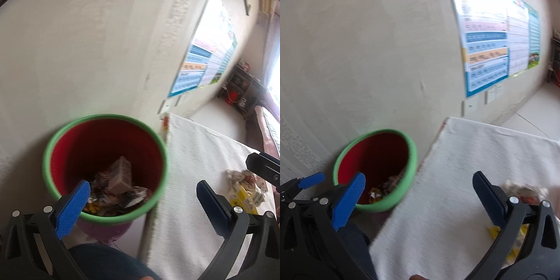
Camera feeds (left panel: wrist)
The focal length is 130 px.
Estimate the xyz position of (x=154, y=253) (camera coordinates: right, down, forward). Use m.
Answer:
(0.023, 0.189, 0.160)

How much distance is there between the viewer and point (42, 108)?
201mm

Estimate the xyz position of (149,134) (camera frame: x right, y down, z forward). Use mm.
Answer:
(22, -12, 291)

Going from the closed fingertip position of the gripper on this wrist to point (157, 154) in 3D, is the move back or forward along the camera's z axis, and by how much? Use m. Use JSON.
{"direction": "forward", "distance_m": 0.145}

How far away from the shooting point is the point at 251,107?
1.648 metres

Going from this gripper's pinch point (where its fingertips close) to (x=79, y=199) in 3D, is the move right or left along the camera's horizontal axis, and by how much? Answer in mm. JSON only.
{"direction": "left", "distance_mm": 49}

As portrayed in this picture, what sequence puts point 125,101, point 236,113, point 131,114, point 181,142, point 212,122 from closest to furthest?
point 181,142 < point 125,101 < point 131,114 < point 212,122 < point 236,113

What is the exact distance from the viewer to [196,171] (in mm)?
293

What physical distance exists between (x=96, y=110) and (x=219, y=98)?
2302 mm

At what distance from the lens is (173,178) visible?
267 millimetres

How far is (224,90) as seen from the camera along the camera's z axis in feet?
6.052

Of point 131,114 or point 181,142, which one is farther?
point 131,114

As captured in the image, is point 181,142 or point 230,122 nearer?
point 181,142

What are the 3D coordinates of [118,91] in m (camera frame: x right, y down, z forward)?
(-0.059, -0.131, 0.342)

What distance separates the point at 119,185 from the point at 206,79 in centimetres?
101.8

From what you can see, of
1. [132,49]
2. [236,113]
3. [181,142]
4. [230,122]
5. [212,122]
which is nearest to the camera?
[132,49]

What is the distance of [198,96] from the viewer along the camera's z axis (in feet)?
3.357

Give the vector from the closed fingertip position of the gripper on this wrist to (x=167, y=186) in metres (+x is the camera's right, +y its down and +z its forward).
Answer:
(0.051, 0.053, 0.122)

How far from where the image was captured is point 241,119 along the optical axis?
5.616 ft

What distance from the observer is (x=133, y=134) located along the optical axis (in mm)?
321

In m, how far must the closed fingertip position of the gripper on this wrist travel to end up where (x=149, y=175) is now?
0.180

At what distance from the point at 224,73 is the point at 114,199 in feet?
5.906

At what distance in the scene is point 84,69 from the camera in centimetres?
21.9

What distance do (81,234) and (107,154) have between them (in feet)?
1.479

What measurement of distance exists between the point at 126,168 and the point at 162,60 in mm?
350

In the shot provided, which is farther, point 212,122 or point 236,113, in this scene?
point 236,113

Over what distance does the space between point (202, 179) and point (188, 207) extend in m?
0.085
